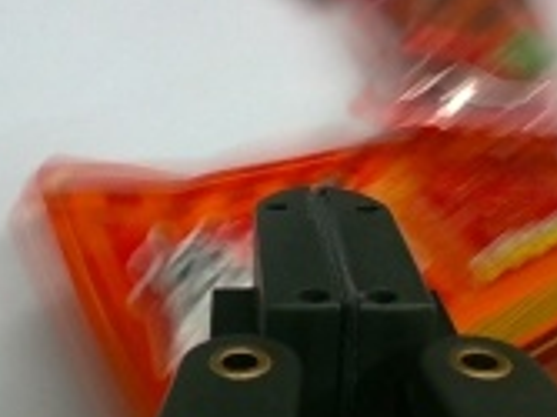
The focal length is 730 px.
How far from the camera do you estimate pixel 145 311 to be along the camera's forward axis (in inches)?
5.84

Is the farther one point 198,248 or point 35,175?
point 35,175

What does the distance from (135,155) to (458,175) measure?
0.10 metres

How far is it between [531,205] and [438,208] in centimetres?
3.0

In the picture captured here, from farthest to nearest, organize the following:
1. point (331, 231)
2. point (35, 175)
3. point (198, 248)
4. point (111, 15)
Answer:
point (111, 15), point (35, 175), point (198, 248), point (331, 231)

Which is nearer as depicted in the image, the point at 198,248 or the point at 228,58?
the point at 198,248

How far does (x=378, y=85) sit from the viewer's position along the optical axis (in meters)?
0.25

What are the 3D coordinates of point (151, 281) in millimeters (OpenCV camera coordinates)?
(-27, 16, 154)

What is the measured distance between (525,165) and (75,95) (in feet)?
0.46

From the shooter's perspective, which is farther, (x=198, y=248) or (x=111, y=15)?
(x=111, y=15)

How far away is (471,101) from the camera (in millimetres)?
240

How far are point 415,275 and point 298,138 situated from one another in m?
0.14

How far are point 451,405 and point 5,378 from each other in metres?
0.11

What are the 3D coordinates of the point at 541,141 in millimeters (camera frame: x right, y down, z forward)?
(87, -22, 243)

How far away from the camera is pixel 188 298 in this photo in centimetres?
15.4

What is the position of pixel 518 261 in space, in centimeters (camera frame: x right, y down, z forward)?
(6.5, 1.5, 19.8)

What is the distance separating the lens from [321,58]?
26.4 centimetres

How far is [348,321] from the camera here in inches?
3.38

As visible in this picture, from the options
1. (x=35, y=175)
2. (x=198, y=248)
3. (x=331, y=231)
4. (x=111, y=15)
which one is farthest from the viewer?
(x=111, y=15)

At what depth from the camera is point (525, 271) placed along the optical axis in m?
0.20

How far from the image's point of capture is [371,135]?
9.54 inches

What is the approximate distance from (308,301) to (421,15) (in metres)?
0.19

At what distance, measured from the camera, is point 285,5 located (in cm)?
28.0
